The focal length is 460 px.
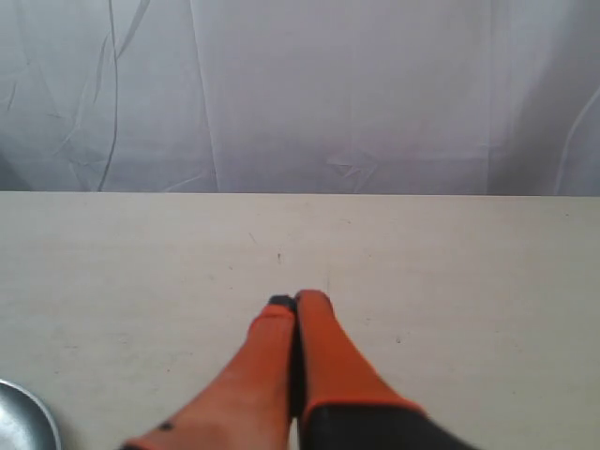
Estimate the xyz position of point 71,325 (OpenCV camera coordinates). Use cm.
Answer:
(-21.6, 11.5, 44.5)

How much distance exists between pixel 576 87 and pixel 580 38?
71 mm

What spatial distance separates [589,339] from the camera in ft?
1.338

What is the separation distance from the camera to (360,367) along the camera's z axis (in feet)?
0.270

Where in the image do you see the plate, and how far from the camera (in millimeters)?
(23, 423), 344 millimeters

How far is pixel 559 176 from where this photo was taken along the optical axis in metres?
0.772

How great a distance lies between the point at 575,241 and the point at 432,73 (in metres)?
0.317

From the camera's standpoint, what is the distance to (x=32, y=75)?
0.795 m

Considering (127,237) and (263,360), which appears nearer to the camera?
(263,360)

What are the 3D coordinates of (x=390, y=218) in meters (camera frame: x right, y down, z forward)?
(0.124, 0.019, 0.624)

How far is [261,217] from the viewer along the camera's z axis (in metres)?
0.638

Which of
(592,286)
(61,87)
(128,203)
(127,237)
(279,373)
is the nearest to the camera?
(279,373)

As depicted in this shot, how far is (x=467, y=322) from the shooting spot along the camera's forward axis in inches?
16.96

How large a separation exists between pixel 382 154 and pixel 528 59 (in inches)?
10.02

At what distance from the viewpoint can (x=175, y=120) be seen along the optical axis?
79.9 cm

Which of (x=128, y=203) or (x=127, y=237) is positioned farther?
(x=128, y=203)

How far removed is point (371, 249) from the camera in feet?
1.809

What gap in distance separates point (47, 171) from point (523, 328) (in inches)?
32.95
